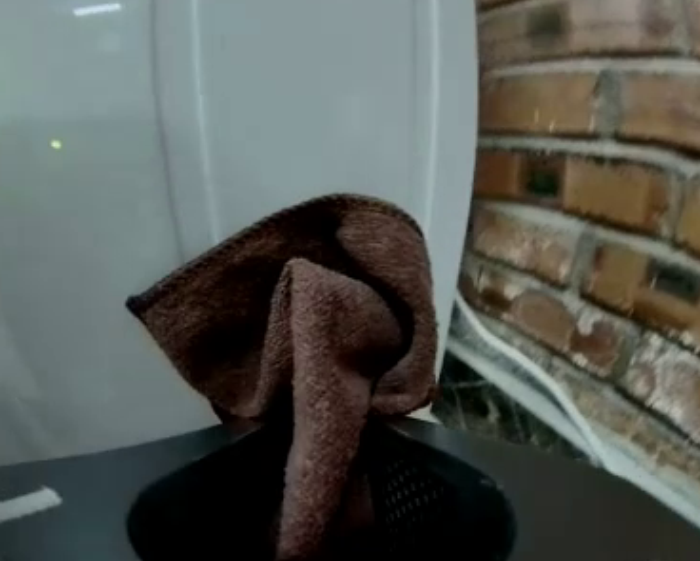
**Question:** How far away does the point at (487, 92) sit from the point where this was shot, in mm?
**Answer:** 230 millimeters or so.

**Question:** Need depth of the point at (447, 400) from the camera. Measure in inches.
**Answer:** About 13.8 inches.

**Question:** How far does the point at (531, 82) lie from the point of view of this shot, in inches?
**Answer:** It's 7.6 inches away.

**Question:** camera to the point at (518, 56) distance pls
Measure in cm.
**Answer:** Somewhere near 19.0 centimeters.

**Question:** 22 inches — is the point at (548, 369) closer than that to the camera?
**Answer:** Yep.

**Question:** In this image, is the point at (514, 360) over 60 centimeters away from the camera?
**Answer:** Nope.

